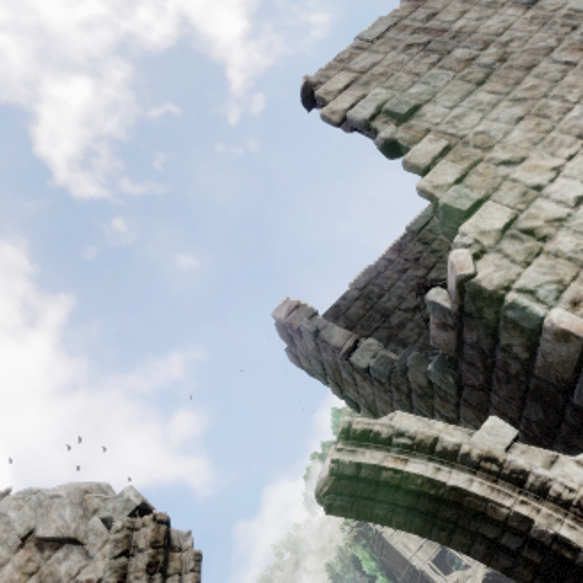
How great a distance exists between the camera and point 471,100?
7.75 meters

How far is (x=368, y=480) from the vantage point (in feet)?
16.8

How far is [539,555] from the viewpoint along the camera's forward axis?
182 inches

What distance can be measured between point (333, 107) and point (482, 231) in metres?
3.14

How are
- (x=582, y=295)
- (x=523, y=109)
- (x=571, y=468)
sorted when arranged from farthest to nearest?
1. (x=523, y=109)
2. (x=582, y=295)
3. (x=571, y=468)

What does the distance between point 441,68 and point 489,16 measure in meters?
1.48

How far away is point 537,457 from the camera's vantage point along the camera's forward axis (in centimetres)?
494

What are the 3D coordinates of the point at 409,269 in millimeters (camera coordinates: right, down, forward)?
(2645, -577, 13240)

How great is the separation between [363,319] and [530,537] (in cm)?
817

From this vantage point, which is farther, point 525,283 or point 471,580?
point 471,580

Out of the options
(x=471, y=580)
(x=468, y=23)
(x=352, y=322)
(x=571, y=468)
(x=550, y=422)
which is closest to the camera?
(x=571, y=468)

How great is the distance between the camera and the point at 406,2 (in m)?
9.67

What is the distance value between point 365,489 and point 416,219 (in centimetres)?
987

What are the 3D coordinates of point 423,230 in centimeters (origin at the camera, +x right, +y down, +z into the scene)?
(312, -154, 1384)

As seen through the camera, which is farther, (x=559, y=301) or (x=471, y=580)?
(x=471, y=580)

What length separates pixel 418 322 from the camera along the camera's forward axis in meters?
12.4

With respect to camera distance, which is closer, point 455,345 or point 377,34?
point 455,345

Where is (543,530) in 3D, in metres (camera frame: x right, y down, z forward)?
(1.83, 1.74, 4.53)

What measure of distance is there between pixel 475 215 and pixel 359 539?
5328cm

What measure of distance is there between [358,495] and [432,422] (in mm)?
915

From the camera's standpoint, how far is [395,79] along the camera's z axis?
839cm

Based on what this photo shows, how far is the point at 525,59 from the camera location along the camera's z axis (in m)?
8.05

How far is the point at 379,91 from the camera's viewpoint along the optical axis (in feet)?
26.8
